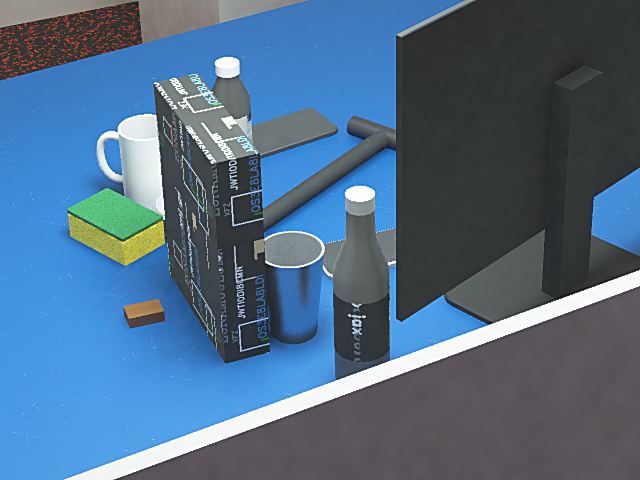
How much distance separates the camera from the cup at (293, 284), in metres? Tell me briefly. The camera depth at the cup at (293, 284) is 1.90 metres.
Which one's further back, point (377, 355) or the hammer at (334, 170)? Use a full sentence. Checking point (377, 355) against the hammer at (334, 170), the farther from the camera turns out to be the hammer at (334, 170).
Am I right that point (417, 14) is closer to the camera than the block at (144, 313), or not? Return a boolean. False
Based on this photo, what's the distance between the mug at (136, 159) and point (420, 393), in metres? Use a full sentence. A straight line from the mug at (136, 159) to point (420, 393) would be 0.73 metres long.
